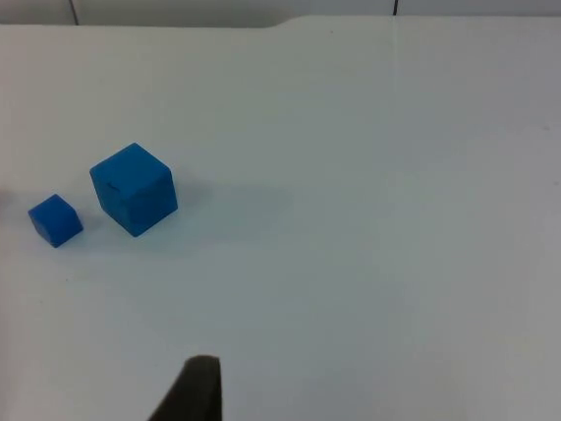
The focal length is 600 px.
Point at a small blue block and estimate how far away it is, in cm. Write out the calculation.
Location: (55, 218)
Endpoints: (43, 202), (68, 240)
Apparent size = sqrt((68 - 43)**2 + (240 - 202)**2) = 45 px
Physical size ~ 3.7 cm
Distance from the camera = focal length * physical size / apparent size = 600 * 3.7 / 45 = 49.3 cm
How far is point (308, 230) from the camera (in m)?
0.509
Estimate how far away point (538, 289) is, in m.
0.458
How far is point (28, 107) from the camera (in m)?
0.638
